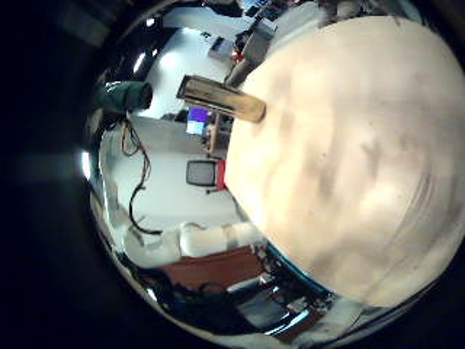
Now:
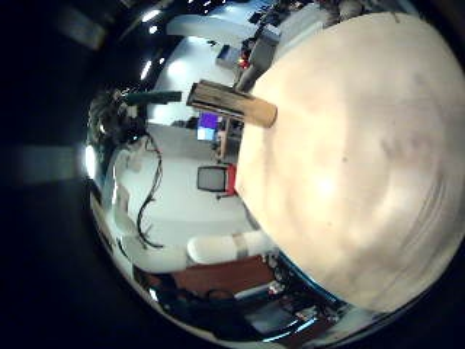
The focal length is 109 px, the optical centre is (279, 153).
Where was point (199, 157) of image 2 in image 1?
[189, 151]
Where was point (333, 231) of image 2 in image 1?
[319, 226]
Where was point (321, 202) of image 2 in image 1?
[308, 198]
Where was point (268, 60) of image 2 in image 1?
[261, 54]
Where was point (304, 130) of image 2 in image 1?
[293, 126]
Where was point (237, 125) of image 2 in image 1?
[227, 119]
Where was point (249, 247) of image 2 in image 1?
[238, 238]
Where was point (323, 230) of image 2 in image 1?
[309, 224]
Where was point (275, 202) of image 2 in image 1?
[263, 197]
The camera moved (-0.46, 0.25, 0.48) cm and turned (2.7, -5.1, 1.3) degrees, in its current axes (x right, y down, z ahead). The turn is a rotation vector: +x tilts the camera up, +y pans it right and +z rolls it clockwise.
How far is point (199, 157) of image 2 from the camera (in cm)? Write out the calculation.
Same point in image 1: (189, 151)
Lens distortion: too large to triangulate
Depth by eye: about 210.0 cm
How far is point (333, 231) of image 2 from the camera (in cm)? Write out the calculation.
Same point in image 1: (319, 226)
Lens distortion: too large to triangulate
Depth by eye: about 16.9 cm
